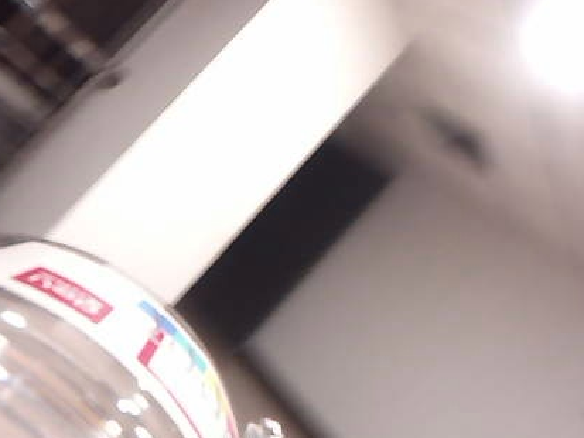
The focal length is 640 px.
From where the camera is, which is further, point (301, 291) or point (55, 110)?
point (301, 291)

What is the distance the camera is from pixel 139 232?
10.371 feet

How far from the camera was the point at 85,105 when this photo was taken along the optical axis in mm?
3154

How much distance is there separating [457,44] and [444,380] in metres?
2.46

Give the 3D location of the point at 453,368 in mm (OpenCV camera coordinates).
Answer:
(1110, 1026, 4490)

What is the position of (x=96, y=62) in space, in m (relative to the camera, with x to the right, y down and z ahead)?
(-0.960, -0.769, 3.137)

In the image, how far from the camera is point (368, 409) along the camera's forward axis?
15.497 ft

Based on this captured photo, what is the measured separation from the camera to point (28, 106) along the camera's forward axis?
10.209 ft

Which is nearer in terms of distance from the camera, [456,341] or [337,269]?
[456,341]

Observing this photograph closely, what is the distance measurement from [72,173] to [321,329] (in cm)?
271.5

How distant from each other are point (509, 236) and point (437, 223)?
55.2 centimetres

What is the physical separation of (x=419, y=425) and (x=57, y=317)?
4718 mm

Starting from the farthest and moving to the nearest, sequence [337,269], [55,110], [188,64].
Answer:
[337,269] > [55,110] > [188,64]

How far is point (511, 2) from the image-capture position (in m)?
2.44

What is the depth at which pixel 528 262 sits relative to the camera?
4.43m

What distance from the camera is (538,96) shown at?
2.85 meters

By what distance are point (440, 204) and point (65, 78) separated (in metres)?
2.95

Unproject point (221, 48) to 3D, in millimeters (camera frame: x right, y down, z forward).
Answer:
(-312, -753, 2813)

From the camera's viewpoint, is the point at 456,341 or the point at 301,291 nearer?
the point at 456,341

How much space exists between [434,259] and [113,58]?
276.3 centimetres

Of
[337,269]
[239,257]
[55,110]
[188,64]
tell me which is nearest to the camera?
[188,64]

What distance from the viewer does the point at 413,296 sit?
4797mm

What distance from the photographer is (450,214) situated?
4.87 metres
